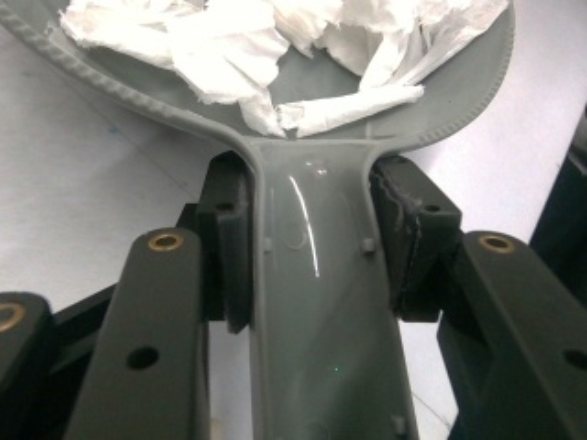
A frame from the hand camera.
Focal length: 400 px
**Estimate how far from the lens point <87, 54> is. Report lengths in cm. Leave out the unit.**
10.4

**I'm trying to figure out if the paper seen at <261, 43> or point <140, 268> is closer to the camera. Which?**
point <140, 268>

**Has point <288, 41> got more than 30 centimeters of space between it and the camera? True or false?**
False.

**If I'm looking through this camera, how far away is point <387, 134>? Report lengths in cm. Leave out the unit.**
12.6

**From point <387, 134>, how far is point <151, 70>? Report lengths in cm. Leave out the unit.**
7.4

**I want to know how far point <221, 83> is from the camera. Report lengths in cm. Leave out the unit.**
11.1

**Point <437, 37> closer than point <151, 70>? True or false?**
False.

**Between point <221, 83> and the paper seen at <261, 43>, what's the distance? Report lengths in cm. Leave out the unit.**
2.5

